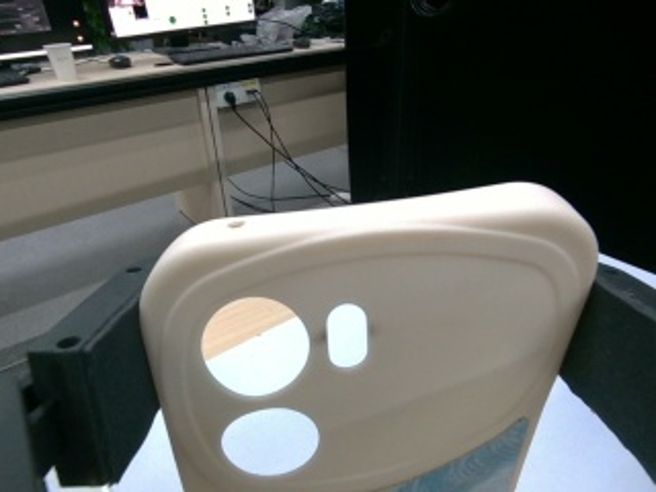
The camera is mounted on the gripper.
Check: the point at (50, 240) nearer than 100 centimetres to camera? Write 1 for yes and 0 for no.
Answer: 0
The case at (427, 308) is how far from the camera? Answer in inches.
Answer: 3.1 inches.
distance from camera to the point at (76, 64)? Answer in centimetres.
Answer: 151.0 centimetres.
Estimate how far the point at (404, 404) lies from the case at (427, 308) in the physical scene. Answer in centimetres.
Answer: 2.1 centimetres.
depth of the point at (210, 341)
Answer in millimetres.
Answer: 470 millimetres.
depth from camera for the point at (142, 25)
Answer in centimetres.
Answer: 164.7 centimetres.
